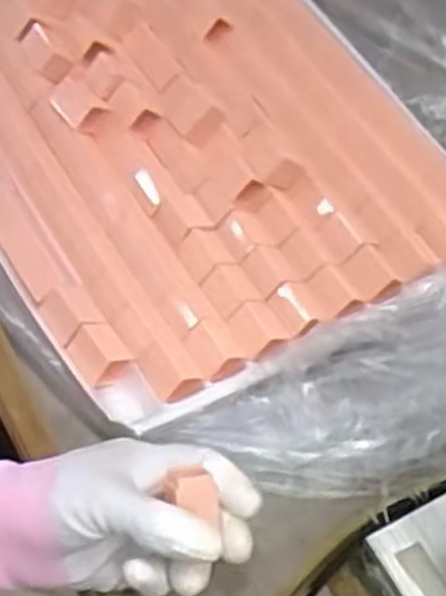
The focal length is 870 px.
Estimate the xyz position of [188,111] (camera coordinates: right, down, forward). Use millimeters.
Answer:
(-23, -125, 598)

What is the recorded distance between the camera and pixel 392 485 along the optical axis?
506 mm

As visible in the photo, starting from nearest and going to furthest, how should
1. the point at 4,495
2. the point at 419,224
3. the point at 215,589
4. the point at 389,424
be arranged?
the point at 4,495 < the point at 215,589 < the point at 389,424 < the point at 419,224

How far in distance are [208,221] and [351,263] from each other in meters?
0.095

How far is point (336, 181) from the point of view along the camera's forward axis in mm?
588

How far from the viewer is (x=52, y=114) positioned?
0.606 m

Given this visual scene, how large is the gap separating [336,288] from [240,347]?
7.4cm

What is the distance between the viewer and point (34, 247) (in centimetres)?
55.3

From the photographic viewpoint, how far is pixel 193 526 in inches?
15.44

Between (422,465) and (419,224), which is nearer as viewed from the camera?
(422,465)

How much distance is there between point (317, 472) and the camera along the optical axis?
0.503 metres

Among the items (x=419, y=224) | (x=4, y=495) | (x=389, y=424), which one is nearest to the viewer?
(x=4, y=495)

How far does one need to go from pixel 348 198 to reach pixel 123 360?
0.619 ft

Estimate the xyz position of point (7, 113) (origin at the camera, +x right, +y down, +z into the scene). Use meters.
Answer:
(-0.151, -0.129, 0.622)

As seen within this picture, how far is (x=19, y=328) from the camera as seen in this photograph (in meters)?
0.524

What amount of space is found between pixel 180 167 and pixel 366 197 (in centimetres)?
12.6

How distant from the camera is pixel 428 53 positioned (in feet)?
2.402

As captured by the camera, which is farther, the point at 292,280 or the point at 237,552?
the point at 292,280

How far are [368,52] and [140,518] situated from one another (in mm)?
506

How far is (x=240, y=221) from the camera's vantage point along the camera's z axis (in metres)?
0.566

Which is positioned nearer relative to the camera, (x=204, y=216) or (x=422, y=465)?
(x=422, y=465)

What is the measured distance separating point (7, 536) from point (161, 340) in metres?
0.155

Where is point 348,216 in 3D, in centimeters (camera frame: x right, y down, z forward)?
(8.2, -5.3, 57.3)
